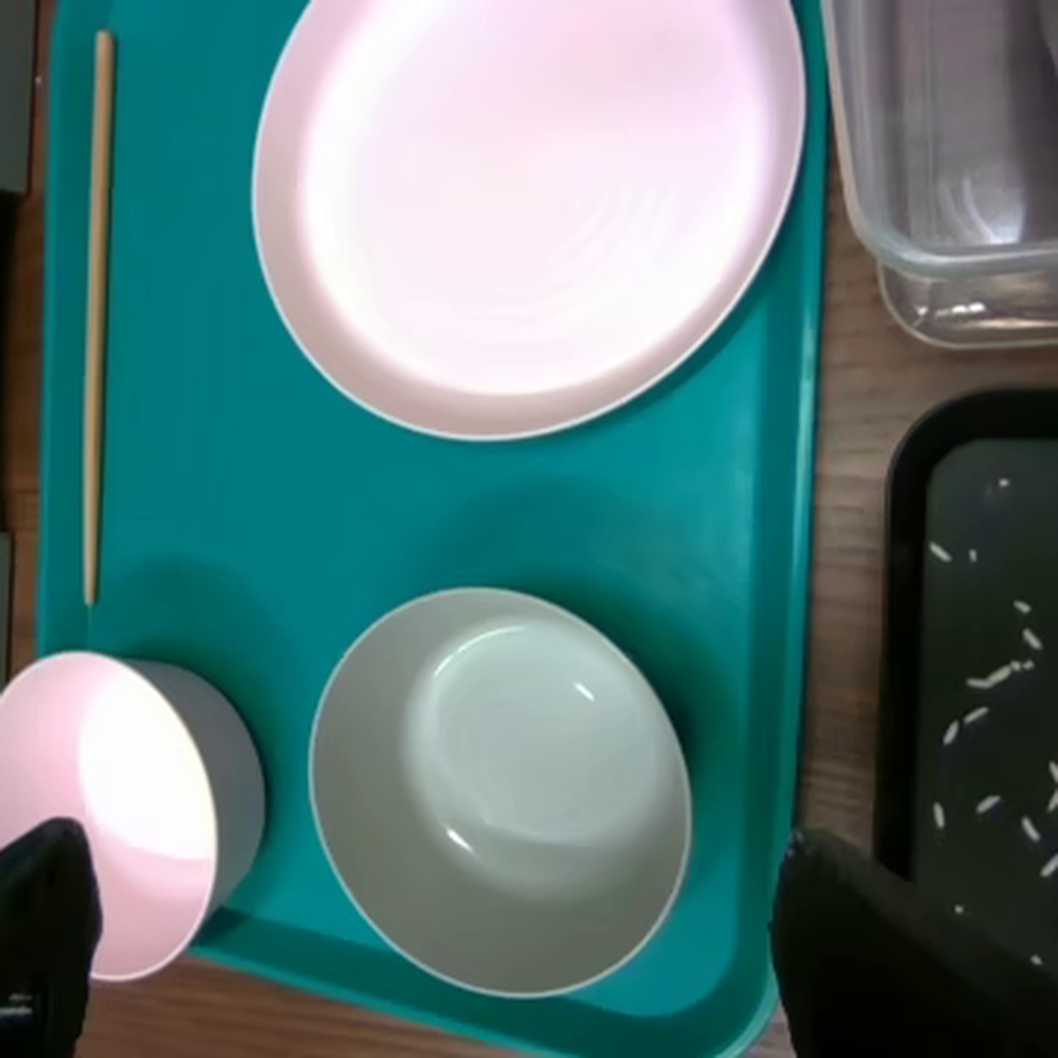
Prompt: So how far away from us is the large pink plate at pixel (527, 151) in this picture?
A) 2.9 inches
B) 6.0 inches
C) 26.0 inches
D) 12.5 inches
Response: D) 12.5 inches

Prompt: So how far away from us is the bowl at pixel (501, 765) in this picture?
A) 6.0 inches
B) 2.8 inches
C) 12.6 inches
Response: C) 12.6 inches

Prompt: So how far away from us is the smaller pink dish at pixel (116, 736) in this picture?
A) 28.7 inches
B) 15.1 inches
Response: B) 15.1 inches

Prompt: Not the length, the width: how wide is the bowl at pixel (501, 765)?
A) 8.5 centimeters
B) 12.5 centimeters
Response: B) 12.5 centimeters

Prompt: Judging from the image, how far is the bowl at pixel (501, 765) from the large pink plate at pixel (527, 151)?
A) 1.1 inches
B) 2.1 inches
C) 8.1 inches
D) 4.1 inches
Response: C) 8.1 inches

